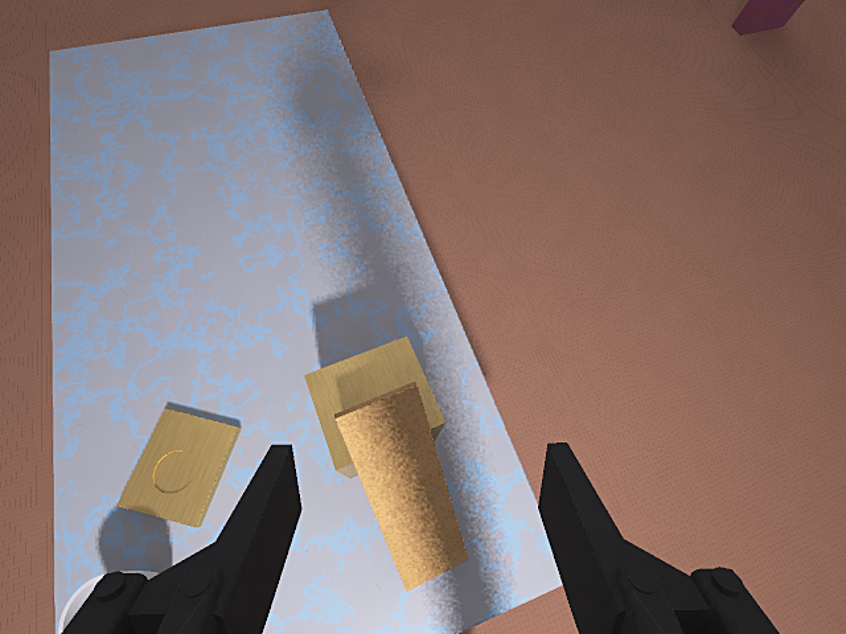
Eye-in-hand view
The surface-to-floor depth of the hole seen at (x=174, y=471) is 0.3 cm.
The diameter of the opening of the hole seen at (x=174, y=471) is 5.0 cm.
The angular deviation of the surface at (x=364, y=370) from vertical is 90°.
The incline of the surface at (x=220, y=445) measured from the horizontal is 1°.
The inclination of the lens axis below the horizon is 66°.
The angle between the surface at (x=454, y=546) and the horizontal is 46°.
